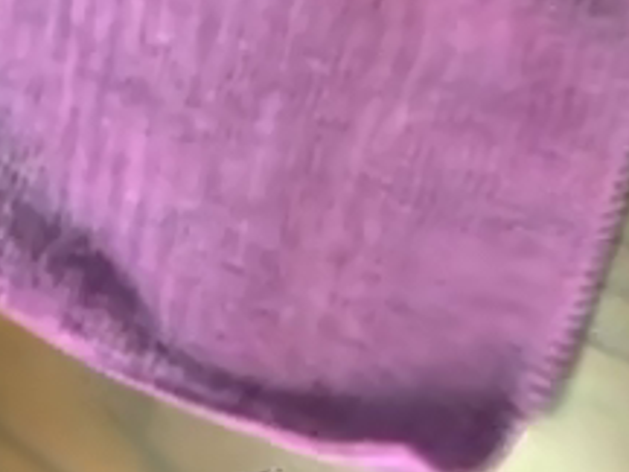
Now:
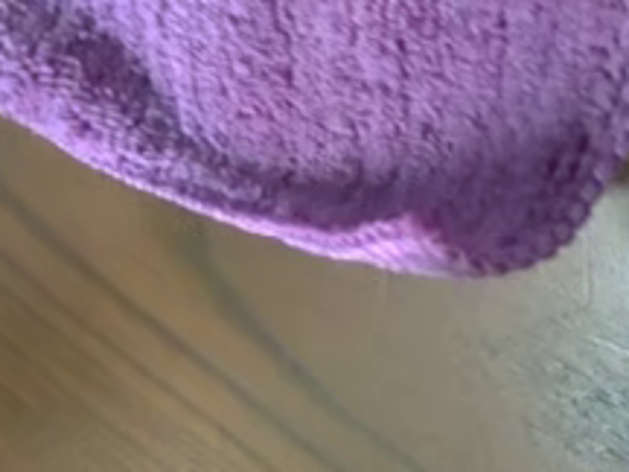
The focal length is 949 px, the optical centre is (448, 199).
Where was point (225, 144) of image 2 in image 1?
[201, 354]
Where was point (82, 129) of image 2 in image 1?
[74, 328]
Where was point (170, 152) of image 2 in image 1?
[150, 355]
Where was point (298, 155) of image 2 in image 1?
[270, 374]
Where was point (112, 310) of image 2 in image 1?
[17, 464]
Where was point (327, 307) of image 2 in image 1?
out of view
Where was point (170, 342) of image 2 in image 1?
out of view
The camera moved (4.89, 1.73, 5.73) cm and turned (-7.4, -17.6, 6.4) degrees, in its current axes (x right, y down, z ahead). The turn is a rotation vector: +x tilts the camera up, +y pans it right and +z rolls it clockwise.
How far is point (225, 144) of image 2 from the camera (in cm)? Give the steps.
Same point in image 1: (201, 354)
Lens distortion: small
Without the rotation = (201, 354) rotated by (7.4, 17.6, -6.4) degrees = (510, 236)
Disparity in x = 510 − 225 = 285 px
Pixels from centre = 510 − 448 = 62 px
Depth = (focal length × move right − pixels from centre × move ahead) / disparity = (949 × 4.89 − 62 × 5.73) / 285 = (4640.61 − 355.26) / 285 = 4285.35 / 285 = 15.0 cm
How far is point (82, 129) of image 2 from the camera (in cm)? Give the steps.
Same point in image 1: (74, 328)
Lens distortion: small
Without the rotation = (74, 328) rotated by (7.4, 17.6, -6.4) degrees = (394, 222)
Disparity in x = 394 − 82 = 312 px
Pixels from centre = 394 − 448 = -54 px
Depth = (focal length × move right − pixels from centre × move ahead) / disparity = (949 × 4.89 − (-54) × 5.73) / 312 = (4640.61 − (-309.42)) / 312 = 4950.03 / 312 = 15.9 cm
